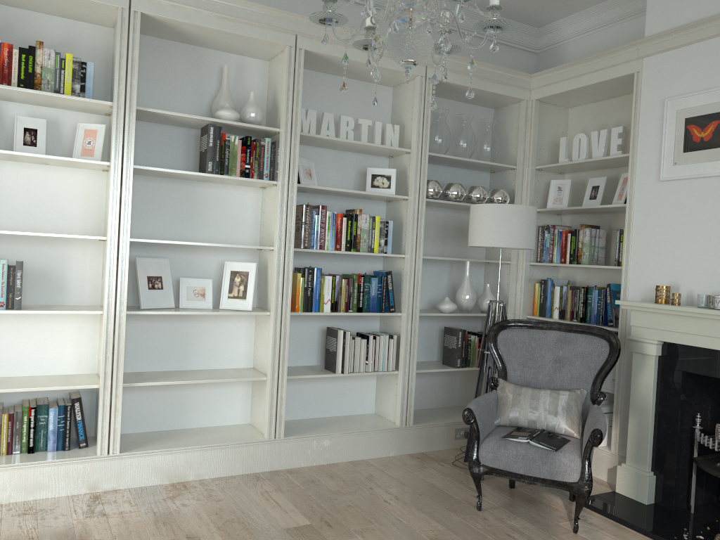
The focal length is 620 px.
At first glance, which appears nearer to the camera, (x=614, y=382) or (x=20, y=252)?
(x=20, y=252)

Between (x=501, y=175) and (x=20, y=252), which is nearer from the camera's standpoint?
(x=20, y=252)

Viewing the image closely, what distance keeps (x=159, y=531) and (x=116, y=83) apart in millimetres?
2311

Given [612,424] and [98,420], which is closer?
[98,420]

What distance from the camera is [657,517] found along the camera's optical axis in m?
3.41

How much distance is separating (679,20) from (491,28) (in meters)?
2.41

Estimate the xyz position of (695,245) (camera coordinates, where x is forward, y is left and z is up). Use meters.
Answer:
(3.57, -1.92, 0.14)

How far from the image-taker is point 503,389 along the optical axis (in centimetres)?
369

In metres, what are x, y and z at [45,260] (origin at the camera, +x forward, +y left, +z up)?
(3.57, 1.80, 0.05)

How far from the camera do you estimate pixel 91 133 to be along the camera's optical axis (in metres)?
3.51

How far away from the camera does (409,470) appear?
13.2 feet

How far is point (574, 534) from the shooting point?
126 inches

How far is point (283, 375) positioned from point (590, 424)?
1814 mm

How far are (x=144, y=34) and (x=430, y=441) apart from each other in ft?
10.8

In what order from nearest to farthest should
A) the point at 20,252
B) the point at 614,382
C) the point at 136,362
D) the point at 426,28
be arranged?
1. the point at 426,28
2. the point at 20,252
3. the point at 136,362
4. the point at 614,382

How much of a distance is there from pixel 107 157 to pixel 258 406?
1.81 meters

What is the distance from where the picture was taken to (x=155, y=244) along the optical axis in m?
3.86

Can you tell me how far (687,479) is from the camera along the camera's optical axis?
355 cm

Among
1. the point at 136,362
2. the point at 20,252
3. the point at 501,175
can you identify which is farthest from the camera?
the point at 501,175

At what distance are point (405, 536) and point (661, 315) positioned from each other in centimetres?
189

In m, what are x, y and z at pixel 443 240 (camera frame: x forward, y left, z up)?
(4.91, -0.66, 0.23)

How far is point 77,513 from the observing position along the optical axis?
123 inches

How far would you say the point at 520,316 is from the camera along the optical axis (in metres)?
4.77
